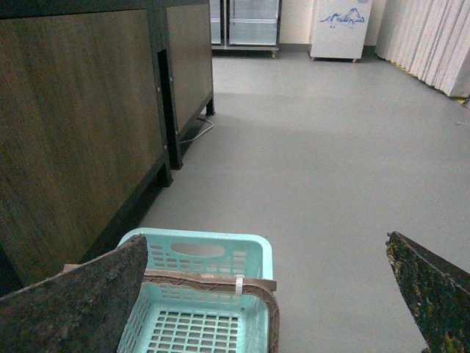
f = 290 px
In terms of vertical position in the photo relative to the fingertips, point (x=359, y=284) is further down.
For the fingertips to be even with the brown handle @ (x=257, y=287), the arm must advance 15 centimetres.
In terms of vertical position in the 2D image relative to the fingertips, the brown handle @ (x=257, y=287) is further down.
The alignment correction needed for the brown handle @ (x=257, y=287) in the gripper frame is 2 centimetres to the right and 20 centimetres down.
